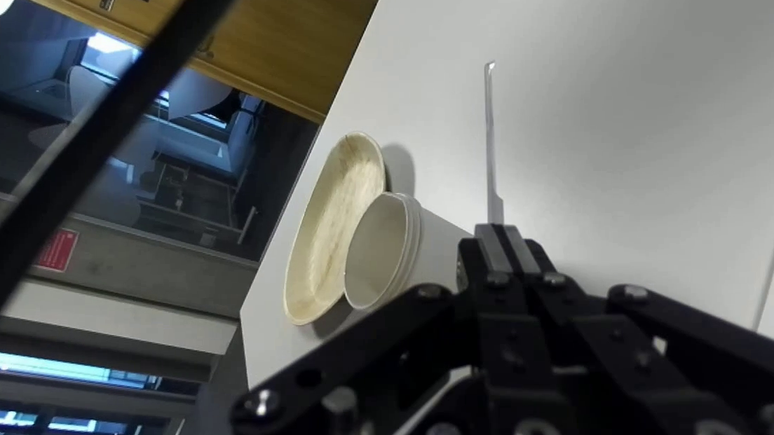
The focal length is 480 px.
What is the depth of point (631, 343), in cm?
9.5
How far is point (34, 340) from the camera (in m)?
3.50
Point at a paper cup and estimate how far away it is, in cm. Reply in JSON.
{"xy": [418, 259], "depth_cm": 27.5}
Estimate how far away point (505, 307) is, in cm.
11.3
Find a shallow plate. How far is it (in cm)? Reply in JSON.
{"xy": [349, 187], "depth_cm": 63.7}
